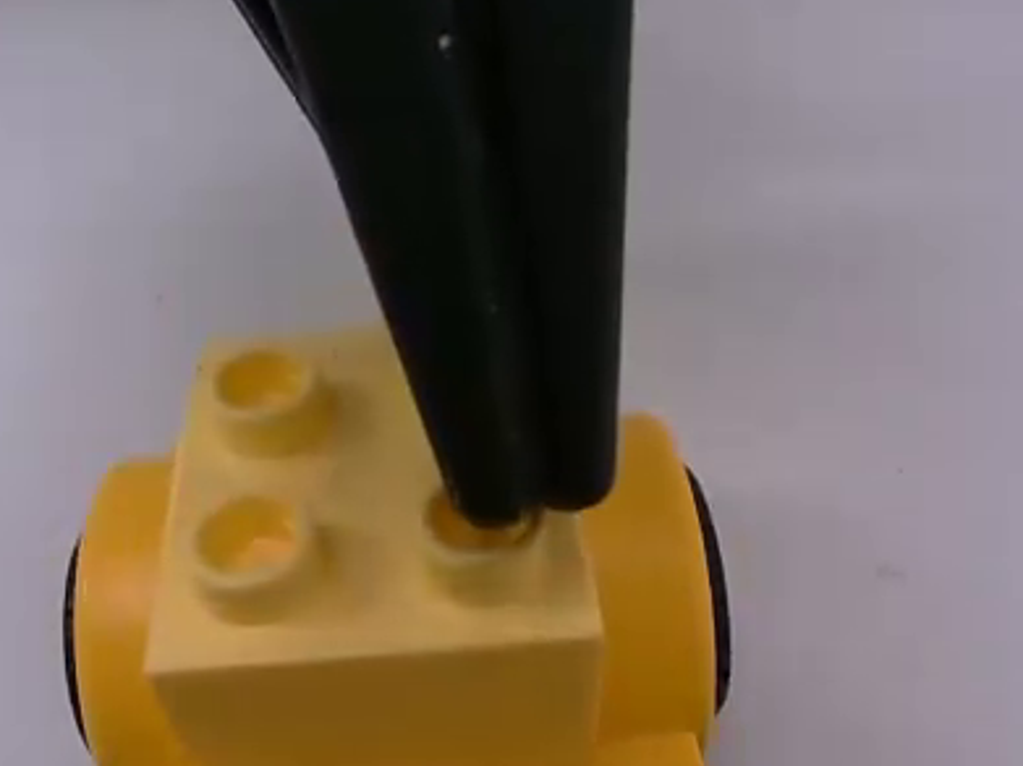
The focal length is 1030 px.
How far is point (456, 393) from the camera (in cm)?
6.2
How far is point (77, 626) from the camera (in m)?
0.091
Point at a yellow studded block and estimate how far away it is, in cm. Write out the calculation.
Location: (349, 636)
Opposite edges: (157, 571), (583, 545)
Span in the image = √((583 - 157)² + (571 - 545)²) = 427 px
Physical span ≈ 3.2 cm
Depth = focal length × physical span / span in the image = 1030 × 3.2 / 427 = 7.7 cm
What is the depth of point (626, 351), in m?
0.145
